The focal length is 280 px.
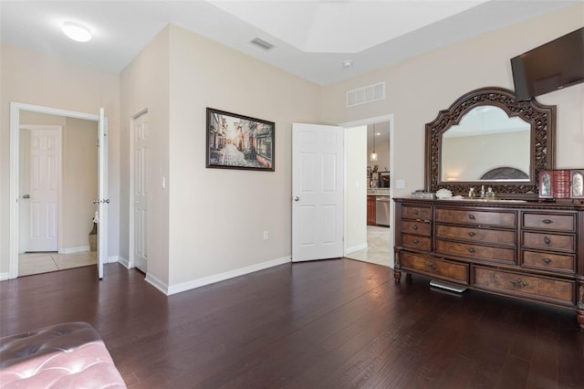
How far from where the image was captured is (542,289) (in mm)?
2414

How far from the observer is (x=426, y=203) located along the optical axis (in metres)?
3.12

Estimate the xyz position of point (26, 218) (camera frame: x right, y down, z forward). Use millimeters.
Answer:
(-4451, 405, 4727)

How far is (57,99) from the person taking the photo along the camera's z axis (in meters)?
3.77

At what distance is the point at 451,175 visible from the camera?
341 cm

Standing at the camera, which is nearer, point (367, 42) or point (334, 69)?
point (367, 42)

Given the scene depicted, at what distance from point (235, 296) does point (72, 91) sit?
360 centimetres

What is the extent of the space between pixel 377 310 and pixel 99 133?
12.3 ft

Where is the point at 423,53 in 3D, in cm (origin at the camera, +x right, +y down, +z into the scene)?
(169, -180, 361)

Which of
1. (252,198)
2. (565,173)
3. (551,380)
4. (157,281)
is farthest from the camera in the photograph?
(252,198)

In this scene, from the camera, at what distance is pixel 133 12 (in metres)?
2.80

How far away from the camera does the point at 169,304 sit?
274 cm

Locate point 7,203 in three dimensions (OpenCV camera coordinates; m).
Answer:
(-3.46, 0.11, 3.44)

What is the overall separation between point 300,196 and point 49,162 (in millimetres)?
4286

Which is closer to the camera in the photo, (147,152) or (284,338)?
(284,338)

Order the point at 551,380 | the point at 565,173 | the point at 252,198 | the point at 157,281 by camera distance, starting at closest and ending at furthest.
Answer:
the point at 551,380, the point at 565,173, the point at 157,281, the point at 252,198

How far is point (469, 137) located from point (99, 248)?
462 centimetres

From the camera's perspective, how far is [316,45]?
3564 millimetres

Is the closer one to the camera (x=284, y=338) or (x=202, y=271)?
(x=284, y=338)

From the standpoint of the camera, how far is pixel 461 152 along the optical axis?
3.35 meters

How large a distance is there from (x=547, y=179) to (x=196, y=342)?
335cm

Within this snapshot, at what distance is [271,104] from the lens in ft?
13.3

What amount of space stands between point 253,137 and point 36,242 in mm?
4193
